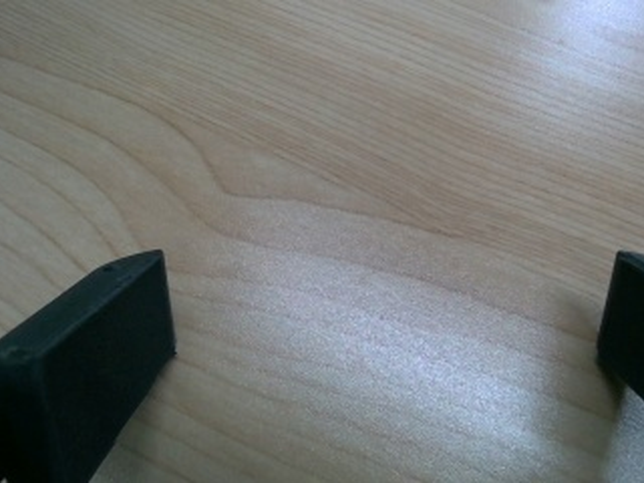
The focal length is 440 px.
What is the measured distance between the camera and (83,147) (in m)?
0.13

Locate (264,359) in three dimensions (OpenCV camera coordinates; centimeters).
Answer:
(-1.2, 2.6, 9.7)

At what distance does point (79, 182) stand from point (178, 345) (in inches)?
2.17

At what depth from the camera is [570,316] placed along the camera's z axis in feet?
0.32

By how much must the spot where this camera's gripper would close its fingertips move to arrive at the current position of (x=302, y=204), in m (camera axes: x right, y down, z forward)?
(-0.020, -0.016, 0.002)

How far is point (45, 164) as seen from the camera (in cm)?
12.4

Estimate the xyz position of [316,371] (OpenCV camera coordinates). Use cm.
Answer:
(-0.1, 2.8, 9.5)

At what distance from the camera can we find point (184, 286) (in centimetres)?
10.6

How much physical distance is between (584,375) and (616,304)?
0.076ft

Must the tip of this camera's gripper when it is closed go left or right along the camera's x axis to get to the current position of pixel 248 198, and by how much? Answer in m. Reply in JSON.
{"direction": "left", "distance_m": 0.034}

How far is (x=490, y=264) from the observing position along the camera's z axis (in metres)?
0.10

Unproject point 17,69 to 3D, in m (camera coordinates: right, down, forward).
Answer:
(-0.095, -0.054, 0.140)

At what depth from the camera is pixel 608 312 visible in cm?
7.9

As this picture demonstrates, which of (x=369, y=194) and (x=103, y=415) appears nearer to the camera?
(x=103, y=415)

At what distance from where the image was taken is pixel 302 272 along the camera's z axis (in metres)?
0.11

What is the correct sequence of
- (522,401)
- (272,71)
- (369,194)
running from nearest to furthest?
(522,401) → (369,194) → (272,71)

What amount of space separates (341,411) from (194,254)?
0.168 feet

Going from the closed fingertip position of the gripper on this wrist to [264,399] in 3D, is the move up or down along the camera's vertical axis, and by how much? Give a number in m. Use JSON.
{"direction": "down", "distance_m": 0.027}

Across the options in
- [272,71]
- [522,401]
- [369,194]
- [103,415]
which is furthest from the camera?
[272,71]

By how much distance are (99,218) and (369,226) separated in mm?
69

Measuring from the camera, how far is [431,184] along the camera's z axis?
0.11 meters

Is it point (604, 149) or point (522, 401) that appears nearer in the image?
point (522, 401)

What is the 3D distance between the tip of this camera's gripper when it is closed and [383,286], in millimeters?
10

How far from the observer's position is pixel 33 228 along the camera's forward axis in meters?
0.12

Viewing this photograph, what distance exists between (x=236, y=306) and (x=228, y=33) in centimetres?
9.3

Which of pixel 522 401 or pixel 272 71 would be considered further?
pixel 272 71

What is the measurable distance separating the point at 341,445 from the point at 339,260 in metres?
0.04
